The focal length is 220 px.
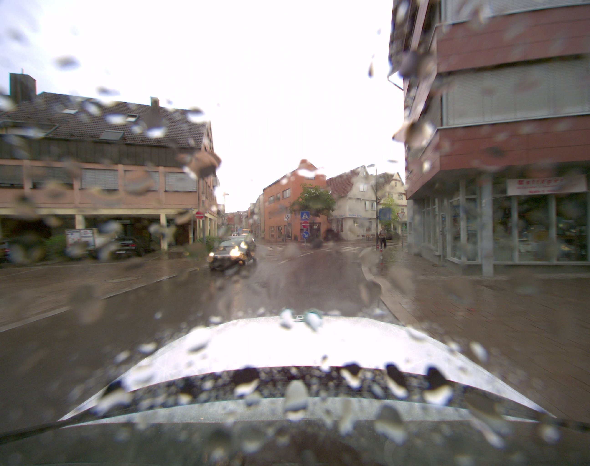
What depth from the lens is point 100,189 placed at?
1668 cm

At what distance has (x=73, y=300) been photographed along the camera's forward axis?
557cm

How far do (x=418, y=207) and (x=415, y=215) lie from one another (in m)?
0.52

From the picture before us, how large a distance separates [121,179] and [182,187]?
13.8 ft

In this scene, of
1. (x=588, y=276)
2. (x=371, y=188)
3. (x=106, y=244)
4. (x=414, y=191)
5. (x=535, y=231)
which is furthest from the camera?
(x=371, y=188)

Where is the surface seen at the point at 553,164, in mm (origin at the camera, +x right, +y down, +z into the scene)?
(7405, -1933, 6426)

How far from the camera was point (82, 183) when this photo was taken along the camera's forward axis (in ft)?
53.4

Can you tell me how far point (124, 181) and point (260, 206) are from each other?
111 ft

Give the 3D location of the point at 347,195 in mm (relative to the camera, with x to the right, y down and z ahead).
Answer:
(7182, -5333, 32656)

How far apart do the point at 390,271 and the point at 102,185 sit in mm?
20643

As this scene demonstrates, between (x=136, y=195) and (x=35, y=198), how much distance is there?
244 inches

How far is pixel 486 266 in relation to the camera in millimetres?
6794

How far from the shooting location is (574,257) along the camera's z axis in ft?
22.7

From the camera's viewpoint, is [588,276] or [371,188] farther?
[371,188]

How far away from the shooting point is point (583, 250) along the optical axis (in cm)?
690

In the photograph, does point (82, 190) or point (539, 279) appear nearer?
point (539, 279)

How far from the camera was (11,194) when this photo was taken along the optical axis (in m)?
15.2

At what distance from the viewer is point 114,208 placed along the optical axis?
1674 cm

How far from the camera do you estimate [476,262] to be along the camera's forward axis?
23.5 ft

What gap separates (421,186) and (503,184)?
260cm

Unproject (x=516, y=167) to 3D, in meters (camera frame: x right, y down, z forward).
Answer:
(6.50, -1.91, 6.60)

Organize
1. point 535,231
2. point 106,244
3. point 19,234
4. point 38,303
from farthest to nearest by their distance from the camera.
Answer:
point 19,234
point 106,244
point 535,231
point 38,303
